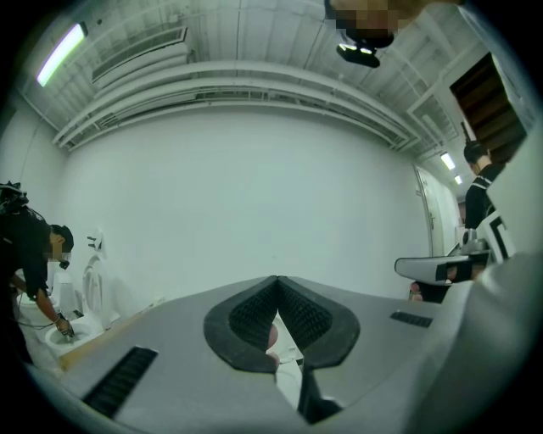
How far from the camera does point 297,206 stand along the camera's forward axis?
100.2 centimetres

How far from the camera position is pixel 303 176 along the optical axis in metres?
1.064

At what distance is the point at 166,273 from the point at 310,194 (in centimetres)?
130.5

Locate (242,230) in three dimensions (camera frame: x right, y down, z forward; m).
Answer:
(-0.224, 0.107, 0.905)

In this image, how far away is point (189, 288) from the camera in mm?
762

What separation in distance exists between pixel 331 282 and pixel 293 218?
62.0 cm

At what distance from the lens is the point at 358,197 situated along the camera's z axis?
1.114 m

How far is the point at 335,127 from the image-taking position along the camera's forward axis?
1275 mm

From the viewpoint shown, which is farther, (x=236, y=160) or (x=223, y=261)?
(x=236, y=160)

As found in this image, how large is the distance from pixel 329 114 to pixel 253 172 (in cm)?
110.0

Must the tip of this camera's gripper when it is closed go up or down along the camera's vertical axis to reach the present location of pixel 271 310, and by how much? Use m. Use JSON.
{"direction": "down", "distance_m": 0.026}

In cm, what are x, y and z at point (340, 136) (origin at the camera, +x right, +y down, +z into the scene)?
(79.0, -93.4, 125.4)

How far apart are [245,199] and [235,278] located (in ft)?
1.916

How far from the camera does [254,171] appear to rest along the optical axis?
3.306 ft

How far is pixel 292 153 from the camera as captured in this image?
3.604 feet

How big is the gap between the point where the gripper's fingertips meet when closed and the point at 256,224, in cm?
82.9

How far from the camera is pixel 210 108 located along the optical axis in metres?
1.087

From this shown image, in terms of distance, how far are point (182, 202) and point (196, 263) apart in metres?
0.479

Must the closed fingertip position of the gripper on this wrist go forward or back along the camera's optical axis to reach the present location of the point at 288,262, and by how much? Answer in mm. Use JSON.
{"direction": "forward", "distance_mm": 797}

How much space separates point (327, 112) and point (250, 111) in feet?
2.749

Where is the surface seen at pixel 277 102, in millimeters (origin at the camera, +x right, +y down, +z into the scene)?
(38, -1149, 1052)

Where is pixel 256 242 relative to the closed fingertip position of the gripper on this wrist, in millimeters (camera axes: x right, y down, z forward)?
(-127, 139, 794)

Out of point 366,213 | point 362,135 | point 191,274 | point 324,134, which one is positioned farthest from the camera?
point 362,135

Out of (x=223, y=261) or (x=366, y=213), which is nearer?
(x=223, y=261)

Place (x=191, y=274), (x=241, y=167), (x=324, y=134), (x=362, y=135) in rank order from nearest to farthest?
(x=191, y=274) → (x=241, y=167) → (x=324, y=134) → (x=362, y=135)

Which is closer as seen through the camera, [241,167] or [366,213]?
[241,167]

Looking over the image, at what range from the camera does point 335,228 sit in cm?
101.4
